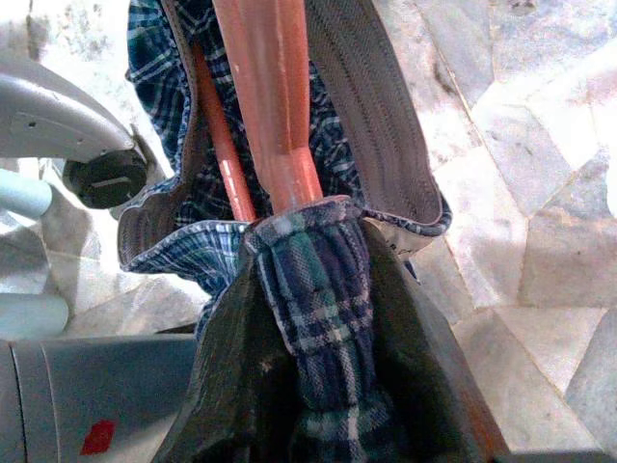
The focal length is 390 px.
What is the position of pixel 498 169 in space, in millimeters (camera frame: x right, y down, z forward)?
(379, -117, 776)

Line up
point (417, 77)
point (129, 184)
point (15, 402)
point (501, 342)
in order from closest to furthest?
point (15, 402) → point (129, 184) → point (501, 342) → point (417, 77)

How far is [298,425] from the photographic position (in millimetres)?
61

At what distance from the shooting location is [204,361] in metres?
0.063

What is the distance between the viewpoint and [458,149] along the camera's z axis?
31.24 inches

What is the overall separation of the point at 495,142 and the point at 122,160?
27.43 inches

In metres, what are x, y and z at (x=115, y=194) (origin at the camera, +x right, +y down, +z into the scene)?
(-0.220, -0.038, 0.439)

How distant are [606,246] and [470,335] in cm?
30.5

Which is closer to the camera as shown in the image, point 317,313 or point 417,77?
point 317,313

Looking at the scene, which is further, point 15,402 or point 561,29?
point 561,29

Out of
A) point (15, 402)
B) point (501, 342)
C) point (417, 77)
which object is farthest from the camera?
point (417, 77)

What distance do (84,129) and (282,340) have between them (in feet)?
1.269

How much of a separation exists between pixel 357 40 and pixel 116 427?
0.247 metres

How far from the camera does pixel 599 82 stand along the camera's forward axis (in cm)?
80.5

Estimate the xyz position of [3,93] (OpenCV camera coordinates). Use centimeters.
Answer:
(-23.7, -10.4, 30.0)

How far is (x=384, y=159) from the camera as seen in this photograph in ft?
0.587

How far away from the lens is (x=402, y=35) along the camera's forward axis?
2.884ft

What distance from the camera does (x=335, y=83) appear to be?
0.175 m

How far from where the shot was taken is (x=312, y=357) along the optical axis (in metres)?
0.060

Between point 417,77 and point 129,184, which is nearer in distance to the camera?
point 129,184

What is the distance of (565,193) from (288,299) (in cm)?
85.6

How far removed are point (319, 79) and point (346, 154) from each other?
36 mm

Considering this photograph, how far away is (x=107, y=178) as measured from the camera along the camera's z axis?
415 millimetres
